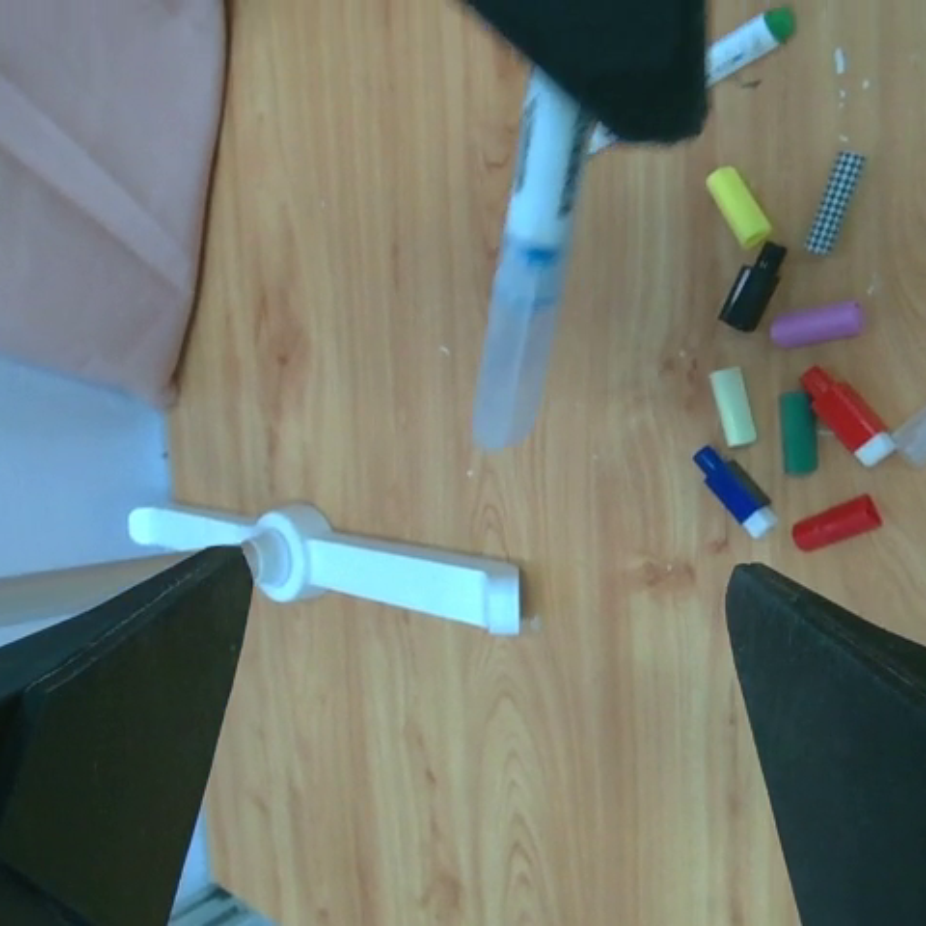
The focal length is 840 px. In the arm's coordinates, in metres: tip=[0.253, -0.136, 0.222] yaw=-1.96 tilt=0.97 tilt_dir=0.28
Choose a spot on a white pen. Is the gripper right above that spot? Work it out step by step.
White pen: at (730, 56)
Spot straight below the gripper: (867, 461)
Error right in the image ≈ -0.060 m
Error up in the image ≈ 0.145 m
Image right, in the arm's axes = (cos(yaw), sin(yaw)) = (cos(-1.96), sin(-1.96)) = (-0.379, -0.925)
Image up, in the arm's axes = (-sin(yaw), cos(yaw)) = (0.925, -0.379)
Move = error right · image right + error up · image up = -0.060 · (-0.379, -0.925) + 0.145 · (0.925, -0.379) = (0.157, 0.001) m
Target = tip + move = (0.253, -0.136) + (0.157, 0.001) = (0.410, -0.135) m
Distance to move = √(0.157² + 0.001²) = 0.157 m
Lined up (within 0.02 m)? 0.157 ≥ 0.02, so no
